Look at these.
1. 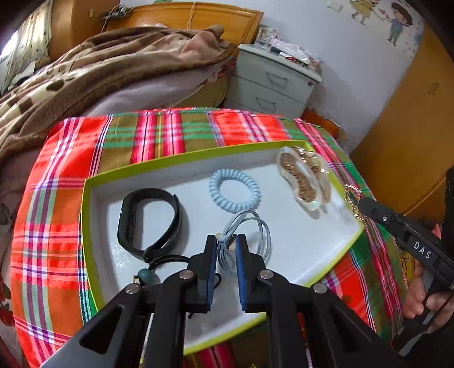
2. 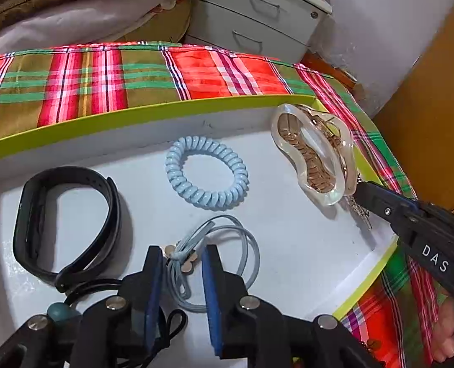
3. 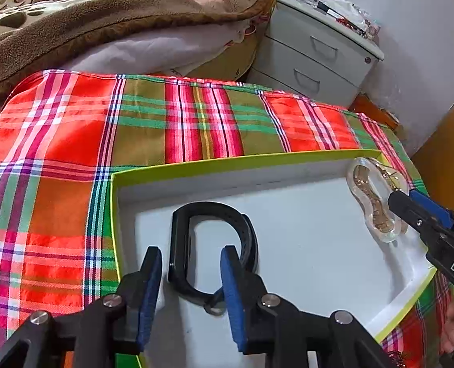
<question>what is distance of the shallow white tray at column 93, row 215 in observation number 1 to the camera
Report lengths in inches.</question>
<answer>4.7 inches</answer>
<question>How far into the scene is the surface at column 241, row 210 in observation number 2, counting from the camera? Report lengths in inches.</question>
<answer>6.4 inches</answer>
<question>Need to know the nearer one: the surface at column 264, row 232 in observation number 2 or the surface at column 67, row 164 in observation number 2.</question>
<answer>the surface at column 67, row 164 in observation number 2</answer>
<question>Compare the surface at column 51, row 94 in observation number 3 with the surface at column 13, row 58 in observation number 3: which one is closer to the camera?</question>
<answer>the surface at column 51, row 94 in observation number 3</answer>
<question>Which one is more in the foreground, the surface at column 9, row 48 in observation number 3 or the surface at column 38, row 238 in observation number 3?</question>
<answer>the surface at column 38, row 238 in observation number 3</answer>
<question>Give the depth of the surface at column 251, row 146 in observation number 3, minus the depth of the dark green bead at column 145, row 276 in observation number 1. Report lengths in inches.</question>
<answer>4.4 inches</answer>
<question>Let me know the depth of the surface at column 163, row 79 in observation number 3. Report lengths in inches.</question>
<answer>9.5 inches</answer>
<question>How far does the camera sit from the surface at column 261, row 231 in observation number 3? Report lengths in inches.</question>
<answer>6.7 inches</answer>
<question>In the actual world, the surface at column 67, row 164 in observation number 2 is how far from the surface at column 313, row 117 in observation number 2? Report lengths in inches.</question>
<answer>6.6 inches</answer>
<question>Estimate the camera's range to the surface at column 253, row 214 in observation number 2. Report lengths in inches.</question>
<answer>6.5 inches</answer>
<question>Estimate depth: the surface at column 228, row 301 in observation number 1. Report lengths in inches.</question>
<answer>4.6 inches</answer>
